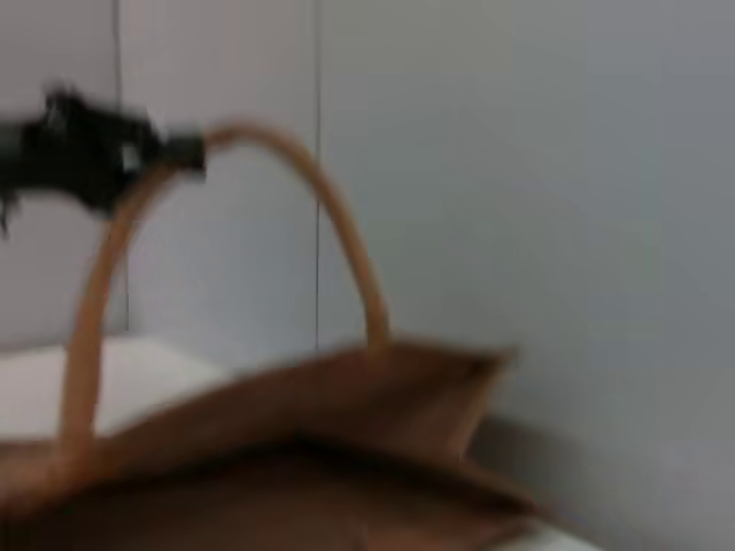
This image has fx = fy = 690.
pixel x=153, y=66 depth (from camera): 823 mm
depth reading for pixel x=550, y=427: 470 mm
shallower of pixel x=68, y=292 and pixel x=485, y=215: Pixel x=485, y=215
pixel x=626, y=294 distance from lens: 420 mm
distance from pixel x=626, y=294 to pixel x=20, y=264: 735 mm
